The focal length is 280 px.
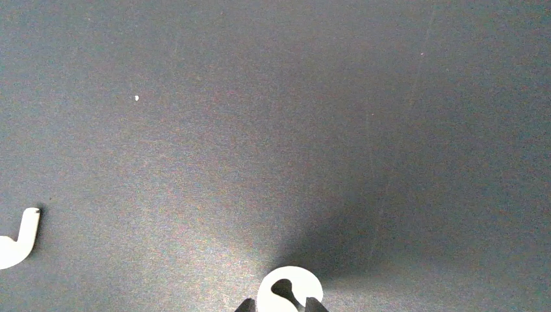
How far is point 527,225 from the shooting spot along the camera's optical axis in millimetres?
109

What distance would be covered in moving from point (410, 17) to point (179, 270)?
151 millimetres

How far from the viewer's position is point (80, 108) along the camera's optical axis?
0.140 m

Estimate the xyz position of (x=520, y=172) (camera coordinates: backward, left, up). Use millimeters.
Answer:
(-110, -98, -6)

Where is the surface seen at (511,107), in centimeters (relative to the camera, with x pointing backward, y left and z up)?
(-11.1, -9.5, 2.0)

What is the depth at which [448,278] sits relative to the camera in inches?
4.44

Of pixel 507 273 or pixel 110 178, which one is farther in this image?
pixel 110 178

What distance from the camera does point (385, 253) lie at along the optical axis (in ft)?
0.383

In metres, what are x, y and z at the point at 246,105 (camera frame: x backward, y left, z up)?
(-0.127, 0.012, 0.023)

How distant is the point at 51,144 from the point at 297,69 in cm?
12.9

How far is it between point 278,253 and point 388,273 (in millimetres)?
46

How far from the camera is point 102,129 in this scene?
0.138 m

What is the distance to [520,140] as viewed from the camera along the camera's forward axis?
110 millimetres

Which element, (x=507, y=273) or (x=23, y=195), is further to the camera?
(x=23, y=195)

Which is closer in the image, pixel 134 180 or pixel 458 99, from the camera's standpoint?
pixel 458 99

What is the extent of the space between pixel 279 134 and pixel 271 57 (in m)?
0.035

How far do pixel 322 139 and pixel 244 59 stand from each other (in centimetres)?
5.1

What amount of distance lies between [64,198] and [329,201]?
131 mm

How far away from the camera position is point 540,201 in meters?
0.109

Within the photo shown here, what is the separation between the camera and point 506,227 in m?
0.110

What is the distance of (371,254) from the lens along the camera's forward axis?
0.117 meters
